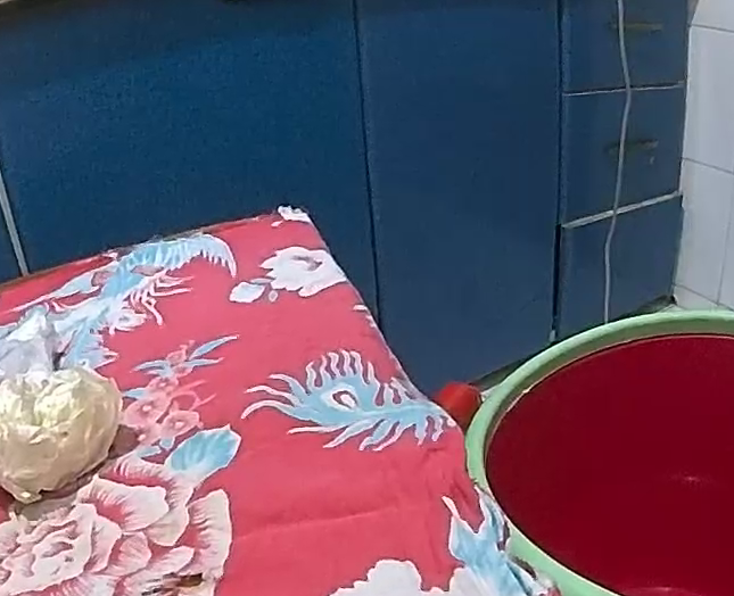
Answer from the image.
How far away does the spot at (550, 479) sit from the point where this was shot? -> 40.4 centimeters
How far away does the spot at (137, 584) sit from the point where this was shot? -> 21.3 centimeters
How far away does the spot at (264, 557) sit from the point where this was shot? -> 22.1 centimeters
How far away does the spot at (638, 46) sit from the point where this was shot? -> 116.7 centimeters
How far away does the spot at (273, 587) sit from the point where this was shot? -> 20.9 centimeters
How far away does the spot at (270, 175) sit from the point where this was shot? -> 87.4 centimeters
